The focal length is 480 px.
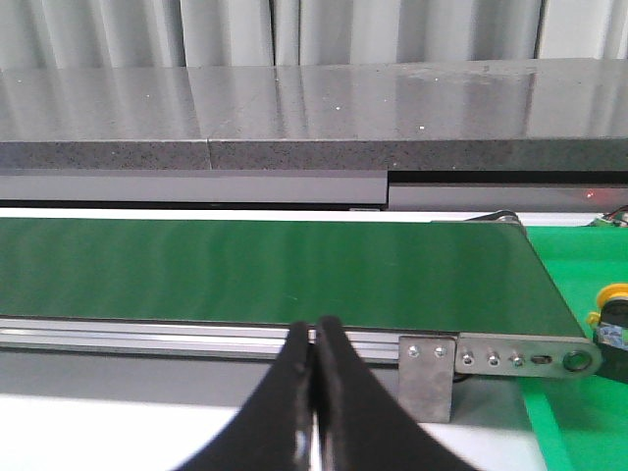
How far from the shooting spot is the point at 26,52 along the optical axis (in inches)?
43.27

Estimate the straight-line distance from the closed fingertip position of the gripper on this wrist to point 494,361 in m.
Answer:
0.200

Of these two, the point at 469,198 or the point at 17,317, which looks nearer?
the point at 17,317

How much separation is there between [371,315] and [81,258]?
0.246 m

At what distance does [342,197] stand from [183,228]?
9.01 inches

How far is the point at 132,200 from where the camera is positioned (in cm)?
64.5

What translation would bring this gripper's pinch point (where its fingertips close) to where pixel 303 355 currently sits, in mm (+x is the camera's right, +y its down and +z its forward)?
(-3, -6, -23)

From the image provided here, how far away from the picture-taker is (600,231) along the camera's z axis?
1.530ft

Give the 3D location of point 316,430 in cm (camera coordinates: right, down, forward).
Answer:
(0.0, 4.2, 10.0)

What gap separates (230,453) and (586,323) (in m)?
0.405

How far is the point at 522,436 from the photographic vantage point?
30.2 centimetres

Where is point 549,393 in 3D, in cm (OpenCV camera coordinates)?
(15.8, 11.5, 33.0)

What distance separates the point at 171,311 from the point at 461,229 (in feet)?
0.787

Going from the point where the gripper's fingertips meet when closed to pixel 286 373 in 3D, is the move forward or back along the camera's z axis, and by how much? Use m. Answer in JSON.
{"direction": "back", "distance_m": 0.030}

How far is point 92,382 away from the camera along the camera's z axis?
1.212 feet

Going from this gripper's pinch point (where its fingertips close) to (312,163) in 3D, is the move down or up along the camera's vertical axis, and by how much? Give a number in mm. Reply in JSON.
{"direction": "up", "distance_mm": 106}

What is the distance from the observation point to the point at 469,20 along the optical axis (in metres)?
0.975

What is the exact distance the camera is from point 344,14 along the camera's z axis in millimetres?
1000

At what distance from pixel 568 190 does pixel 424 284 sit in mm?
323

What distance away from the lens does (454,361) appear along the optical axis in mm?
289

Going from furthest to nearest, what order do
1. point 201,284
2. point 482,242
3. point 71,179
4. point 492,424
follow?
point 71,179 → point 482,242 → point 201,284 → point 492,424

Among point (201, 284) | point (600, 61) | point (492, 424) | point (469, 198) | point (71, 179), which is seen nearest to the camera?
point (492, 424)

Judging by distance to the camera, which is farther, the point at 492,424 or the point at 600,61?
the point at 600,61

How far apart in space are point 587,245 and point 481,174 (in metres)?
0.146

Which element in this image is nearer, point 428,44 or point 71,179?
point 71,179

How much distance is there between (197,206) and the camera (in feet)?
2.093

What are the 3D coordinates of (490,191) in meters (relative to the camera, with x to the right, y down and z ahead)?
(0.205, -0.040, 0.574)
